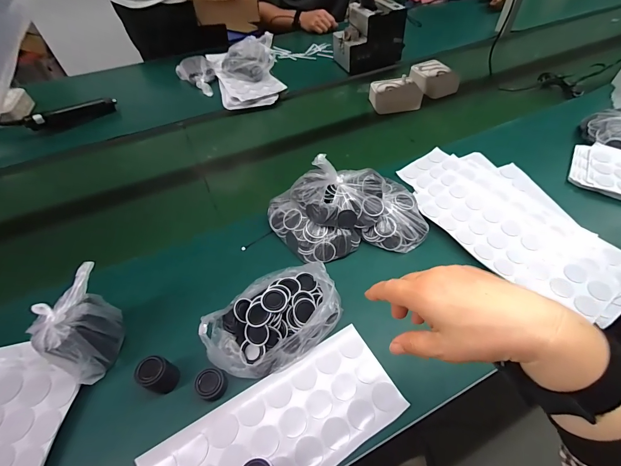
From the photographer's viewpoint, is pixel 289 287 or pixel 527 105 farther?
pixel 527 105

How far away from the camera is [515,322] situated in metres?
0.199

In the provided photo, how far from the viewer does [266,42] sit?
0.884 metres

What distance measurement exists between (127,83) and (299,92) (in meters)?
0.699

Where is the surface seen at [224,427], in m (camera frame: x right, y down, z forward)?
(-0.112, 0.258, 0.405)

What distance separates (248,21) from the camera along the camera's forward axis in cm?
133.5

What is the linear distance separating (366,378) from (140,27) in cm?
137.3

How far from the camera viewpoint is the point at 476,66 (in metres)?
0.946

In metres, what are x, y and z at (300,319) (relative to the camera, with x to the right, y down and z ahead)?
(-0.015, 0.132, 0.467)

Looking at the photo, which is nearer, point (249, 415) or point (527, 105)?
point (249, 415)

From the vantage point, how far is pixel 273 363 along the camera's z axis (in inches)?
17.40

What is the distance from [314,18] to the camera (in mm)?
1175

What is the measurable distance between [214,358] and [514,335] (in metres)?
0.361

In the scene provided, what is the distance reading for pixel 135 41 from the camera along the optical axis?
1.168 m

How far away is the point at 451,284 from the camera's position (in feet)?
0.767

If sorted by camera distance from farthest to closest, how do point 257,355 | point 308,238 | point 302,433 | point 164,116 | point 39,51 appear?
point 39,51
point 164,116
point 308,238
point 257,355
point 302,433

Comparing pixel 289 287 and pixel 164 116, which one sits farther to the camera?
pixel 164 116

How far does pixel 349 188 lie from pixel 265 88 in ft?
1.743

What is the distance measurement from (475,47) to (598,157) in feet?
1.856

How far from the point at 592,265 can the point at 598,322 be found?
10.3 cm

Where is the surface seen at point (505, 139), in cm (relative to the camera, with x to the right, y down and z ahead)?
(47.9, -22.8, 74.3)

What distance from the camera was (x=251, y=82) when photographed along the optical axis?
93.3 centimetres

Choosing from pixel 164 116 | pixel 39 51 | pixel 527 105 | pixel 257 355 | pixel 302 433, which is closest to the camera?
pixel 302 433
